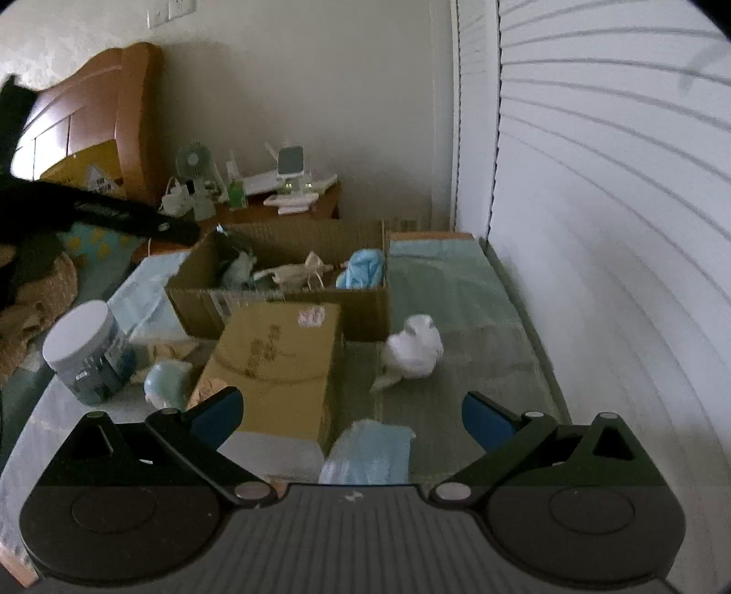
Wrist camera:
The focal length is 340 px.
Question: depth of point <465, 150>
Answer in a sentence.
Answer: Point <465, 150> is at a depth of 0.739 m.

Question: depth of the folded blue mask at <370, 453>
Answer in a sentence.
Answer: The folded blue mask at <370, 453> is at a depth of 0.201 m.

Question: depth of the closed tan carton at <274, 361>
Answer in a sentence.
Answer: The closed tan carton at <274, 361> is at a depth of 0.231 m.

